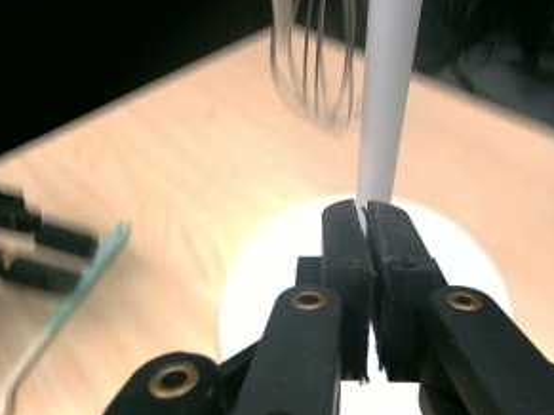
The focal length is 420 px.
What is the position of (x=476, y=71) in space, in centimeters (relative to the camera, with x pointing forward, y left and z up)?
(160.7, -81.7, 55.8)

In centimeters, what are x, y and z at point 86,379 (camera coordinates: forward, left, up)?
(30.1, 13.0, -11.9)

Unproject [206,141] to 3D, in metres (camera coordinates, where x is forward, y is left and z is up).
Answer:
(0.469, 0.076, 0.072)

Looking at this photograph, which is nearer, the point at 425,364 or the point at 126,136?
the point at 425,364

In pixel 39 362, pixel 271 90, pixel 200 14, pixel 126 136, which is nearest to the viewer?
pixel 39 362

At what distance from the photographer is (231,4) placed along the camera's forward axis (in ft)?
4.709

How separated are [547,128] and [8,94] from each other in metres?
1.610

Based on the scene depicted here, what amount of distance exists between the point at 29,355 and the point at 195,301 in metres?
0.119

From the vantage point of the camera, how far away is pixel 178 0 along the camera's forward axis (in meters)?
1.302

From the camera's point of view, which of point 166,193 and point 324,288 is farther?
point 166,193

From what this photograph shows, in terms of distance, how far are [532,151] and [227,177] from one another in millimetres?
312

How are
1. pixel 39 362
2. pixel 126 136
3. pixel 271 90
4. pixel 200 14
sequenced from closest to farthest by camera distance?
pixel 39 362, pixel 126 136, pixel 271 90, pixel 200 14

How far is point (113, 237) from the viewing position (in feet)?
1.250

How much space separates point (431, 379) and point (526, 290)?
0.921ft

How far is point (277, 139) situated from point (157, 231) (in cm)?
16.0

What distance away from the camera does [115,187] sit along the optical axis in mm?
434

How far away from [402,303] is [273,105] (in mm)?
453

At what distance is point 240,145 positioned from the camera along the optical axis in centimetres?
45.7

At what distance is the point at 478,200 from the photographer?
36.1cm

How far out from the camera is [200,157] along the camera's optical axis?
1.480 feet

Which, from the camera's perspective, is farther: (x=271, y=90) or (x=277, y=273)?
(x=271, y=90)

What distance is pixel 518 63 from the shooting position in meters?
1.603

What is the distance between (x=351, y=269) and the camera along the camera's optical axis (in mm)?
73
